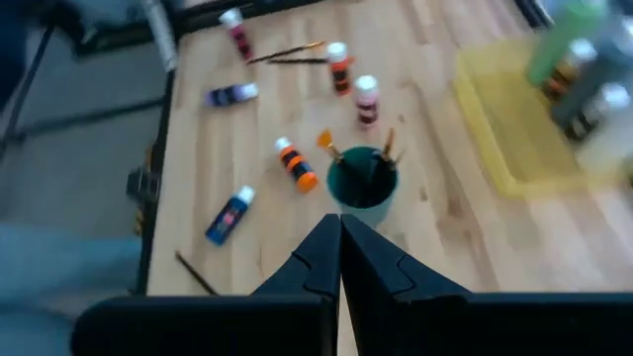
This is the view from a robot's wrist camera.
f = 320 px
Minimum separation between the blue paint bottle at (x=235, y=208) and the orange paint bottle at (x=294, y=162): 62 mm
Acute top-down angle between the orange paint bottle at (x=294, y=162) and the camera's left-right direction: 61 deg
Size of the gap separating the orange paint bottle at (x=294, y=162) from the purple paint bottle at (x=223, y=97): 133 mm
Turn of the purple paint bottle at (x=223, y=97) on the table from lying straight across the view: 8 deg
